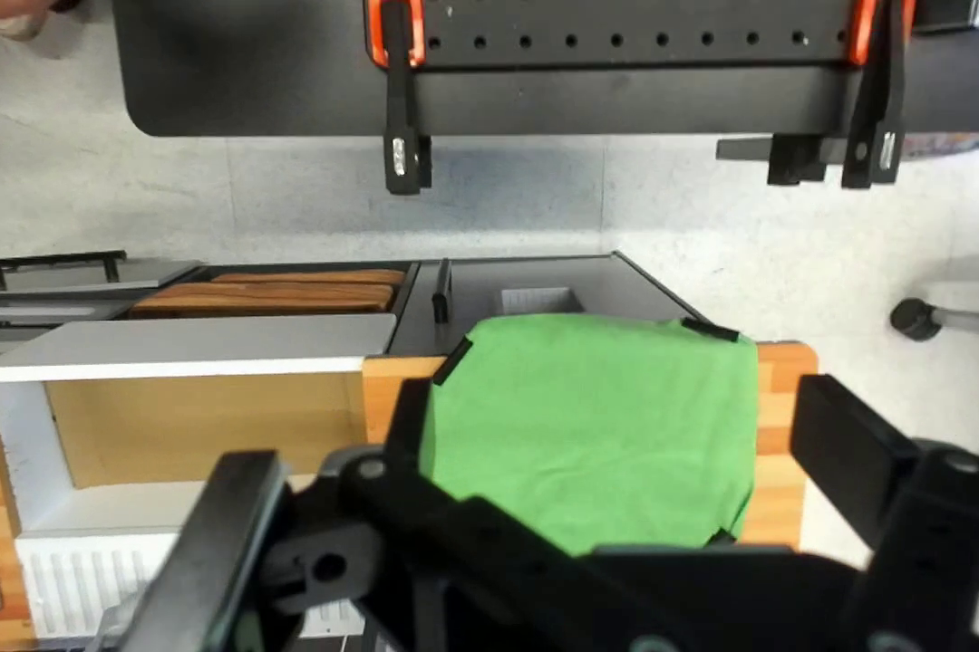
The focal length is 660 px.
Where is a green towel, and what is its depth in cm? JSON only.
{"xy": [592, 415], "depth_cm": 56.7}
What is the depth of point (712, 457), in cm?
58.0
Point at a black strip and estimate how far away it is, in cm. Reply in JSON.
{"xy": [693, 324], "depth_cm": 58.0}
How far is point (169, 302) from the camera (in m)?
0.814
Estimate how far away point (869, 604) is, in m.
0.074
